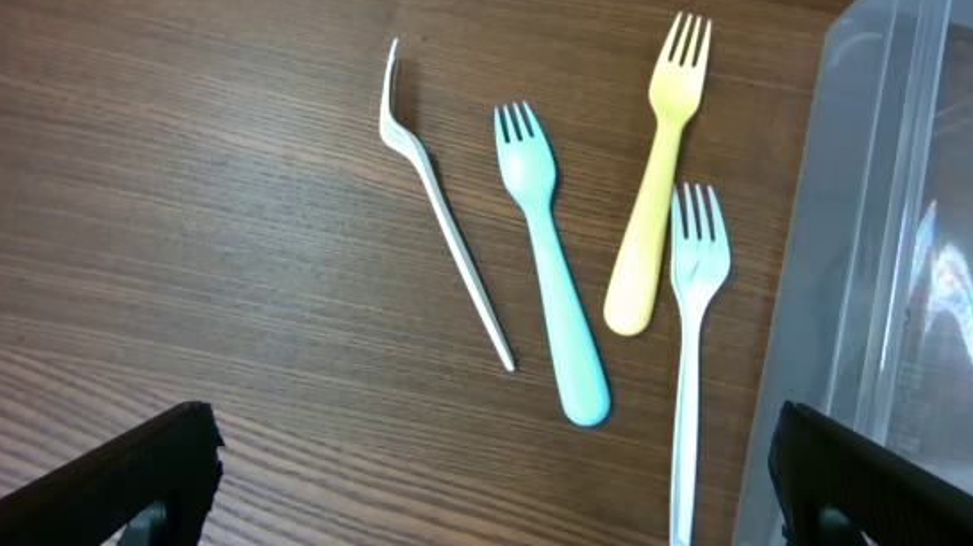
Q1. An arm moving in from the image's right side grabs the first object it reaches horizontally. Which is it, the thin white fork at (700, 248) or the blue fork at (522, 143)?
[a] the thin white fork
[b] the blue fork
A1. a

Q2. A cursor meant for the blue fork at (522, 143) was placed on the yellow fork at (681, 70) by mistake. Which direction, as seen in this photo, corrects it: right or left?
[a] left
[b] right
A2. a

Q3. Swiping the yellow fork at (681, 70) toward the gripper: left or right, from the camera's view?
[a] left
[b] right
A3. a

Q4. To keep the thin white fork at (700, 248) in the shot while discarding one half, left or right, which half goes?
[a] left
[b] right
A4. a

